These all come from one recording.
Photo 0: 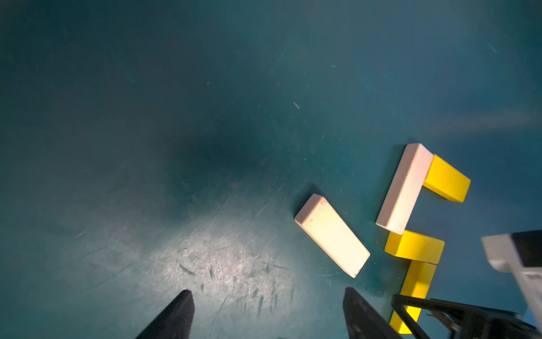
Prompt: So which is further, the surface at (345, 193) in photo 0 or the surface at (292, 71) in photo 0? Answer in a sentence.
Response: That's the surface at (345, 193) in photo 0.

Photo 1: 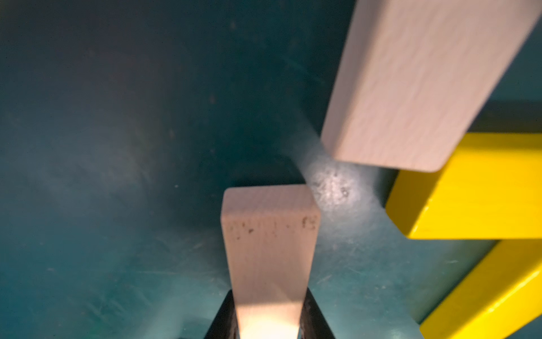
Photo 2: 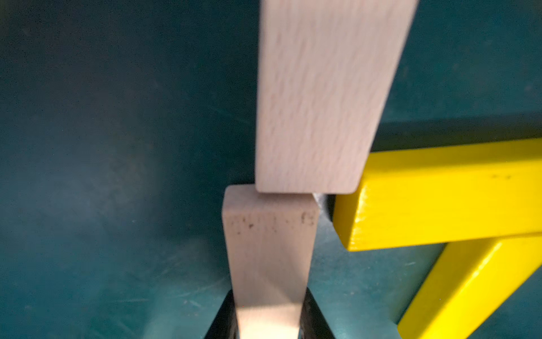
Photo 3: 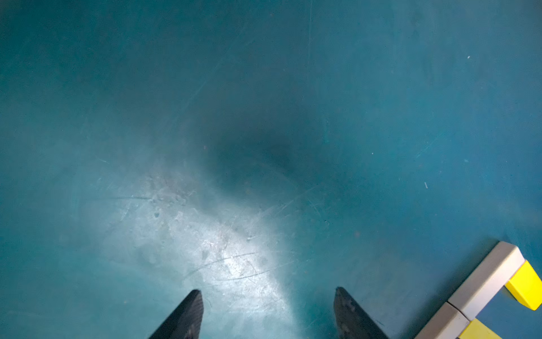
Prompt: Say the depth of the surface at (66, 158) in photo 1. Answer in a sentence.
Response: I'd say 5.8 centimetres.

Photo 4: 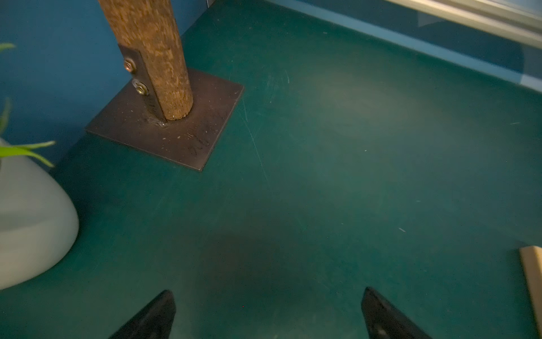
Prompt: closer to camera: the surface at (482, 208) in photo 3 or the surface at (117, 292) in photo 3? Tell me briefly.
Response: Closer: the surface at (117, 292) in photo 3

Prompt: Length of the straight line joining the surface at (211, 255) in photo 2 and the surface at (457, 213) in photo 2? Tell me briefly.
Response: Somewhere around 9.1 centimetres.

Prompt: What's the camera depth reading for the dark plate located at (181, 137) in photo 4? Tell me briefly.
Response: 21.7 centimetres or so.

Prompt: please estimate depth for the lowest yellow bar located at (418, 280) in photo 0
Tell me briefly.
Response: About 23.0 centimetres.

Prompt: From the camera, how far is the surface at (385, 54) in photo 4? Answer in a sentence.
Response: I'd say 34.3 centimetres.

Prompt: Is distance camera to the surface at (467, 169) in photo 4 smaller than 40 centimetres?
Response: Yes

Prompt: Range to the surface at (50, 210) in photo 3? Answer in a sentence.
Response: The camera is 11.4 centimetres from the surface at (50, 210) in photo 3.

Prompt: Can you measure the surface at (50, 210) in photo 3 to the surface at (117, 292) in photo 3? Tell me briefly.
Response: About 6.6 centimetres.

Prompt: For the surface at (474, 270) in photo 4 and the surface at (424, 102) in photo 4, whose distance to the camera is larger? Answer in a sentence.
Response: The surface at (424, 102) in photo 4 is farther.

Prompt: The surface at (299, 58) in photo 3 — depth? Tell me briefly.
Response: Maybe 12.5 centimetres.

